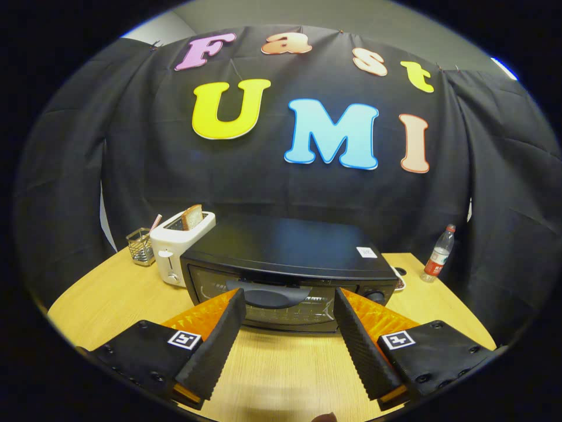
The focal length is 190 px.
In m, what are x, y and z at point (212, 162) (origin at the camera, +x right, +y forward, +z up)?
(-0.260, 0.672, 0.209)

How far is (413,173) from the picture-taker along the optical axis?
0.658 m

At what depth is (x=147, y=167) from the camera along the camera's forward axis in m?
0.663

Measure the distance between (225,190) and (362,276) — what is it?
59.6 centimetres

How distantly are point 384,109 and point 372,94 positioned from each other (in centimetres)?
8.9

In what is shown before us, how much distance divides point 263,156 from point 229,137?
0.157 metres

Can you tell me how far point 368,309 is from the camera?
0.099m

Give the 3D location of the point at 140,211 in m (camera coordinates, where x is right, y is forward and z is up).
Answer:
(-0.643, 0.707, 0.007)

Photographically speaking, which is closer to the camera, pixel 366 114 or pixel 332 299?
pixel 332 299

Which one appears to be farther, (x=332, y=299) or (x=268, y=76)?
(x=268, y=76)

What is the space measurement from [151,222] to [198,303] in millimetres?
631

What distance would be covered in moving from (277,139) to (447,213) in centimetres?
87.1

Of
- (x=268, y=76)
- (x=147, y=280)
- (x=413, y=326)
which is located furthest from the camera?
(x=268, y=76)

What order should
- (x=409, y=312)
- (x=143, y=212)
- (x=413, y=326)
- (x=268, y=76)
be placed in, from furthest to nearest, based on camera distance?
(x=143, y=212), (x=268, y=76), (x=409, y=312), (x=413, y=326)

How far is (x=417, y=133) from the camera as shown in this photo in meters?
0.615

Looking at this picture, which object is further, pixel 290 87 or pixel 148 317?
pixel 290 87

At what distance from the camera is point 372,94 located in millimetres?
591

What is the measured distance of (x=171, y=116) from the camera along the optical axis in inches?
24.26

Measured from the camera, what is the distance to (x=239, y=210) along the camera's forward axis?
28.10 inches

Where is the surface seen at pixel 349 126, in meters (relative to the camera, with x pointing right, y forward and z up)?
(0.253, 0.628, 0.371)

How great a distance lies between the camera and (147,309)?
0.303 m

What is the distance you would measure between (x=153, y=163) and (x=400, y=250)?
1.179 m

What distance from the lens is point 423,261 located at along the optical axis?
75.3cm
